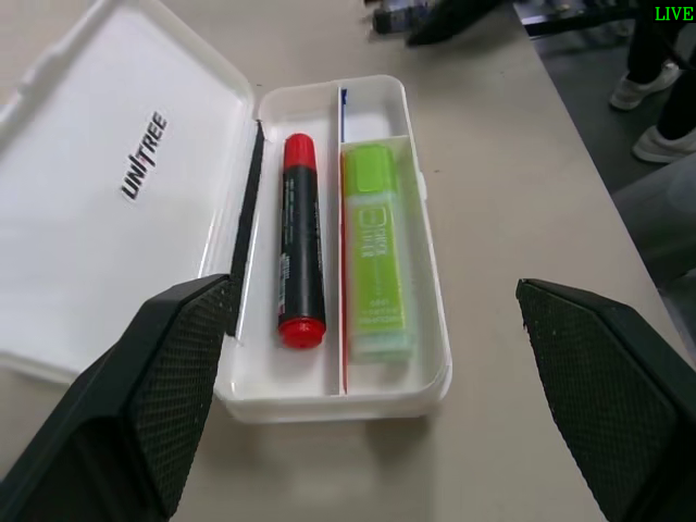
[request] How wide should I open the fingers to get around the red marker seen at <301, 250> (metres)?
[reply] 0.017
